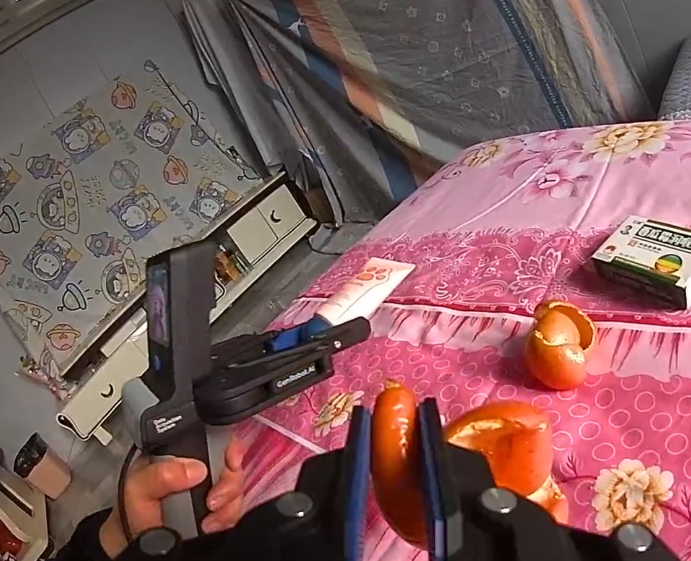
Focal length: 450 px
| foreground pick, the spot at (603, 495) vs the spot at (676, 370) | the spot at (603, 495) |
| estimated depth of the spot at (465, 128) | 1.65 metres |
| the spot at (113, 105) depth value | 2.18 metres |
